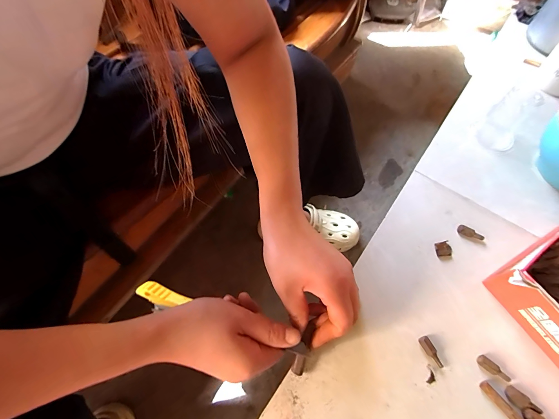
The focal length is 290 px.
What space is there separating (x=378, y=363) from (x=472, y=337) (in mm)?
103

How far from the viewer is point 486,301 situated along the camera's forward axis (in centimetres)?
31.8

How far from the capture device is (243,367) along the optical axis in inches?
9.47

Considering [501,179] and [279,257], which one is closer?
[279,257]

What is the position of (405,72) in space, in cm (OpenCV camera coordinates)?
(52.0, -56.9, 119.7)

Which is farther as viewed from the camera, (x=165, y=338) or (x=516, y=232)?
(x=516, y=232)

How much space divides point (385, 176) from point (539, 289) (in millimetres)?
705

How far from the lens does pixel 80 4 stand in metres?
0.212

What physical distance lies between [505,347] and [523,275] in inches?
3.13

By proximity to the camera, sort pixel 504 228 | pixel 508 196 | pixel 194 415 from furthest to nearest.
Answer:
pixel 194 415 → pixel 508 196 → pixel 504 228

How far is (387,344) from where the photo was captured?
0.956 feet

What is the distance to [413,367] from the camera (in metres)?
0.282

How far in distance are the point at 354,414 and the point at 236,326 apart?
135mm

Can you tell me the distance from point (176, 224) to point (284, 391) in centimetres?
46.7

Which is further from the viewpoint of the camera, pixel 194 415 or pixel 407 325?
pixel 194 415

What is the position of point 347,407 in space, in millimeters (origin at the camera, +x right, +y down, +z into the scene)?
(62, 181, 263)

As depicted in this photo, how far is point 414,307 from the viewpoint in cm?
30.9

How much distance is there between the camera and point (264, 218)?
0.932ft

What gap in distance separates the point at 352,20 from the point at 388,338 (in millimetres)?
963

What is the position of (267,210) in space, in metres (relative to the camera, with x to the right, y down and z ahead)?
(-0.012, 0.001, 0.283)

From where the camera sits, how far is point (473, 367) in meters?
0.283

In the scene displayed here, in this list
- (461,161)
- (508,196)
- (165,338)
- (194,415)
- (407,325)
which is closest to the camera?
(165,338)

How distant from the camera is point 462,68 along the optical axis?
4.037 feet
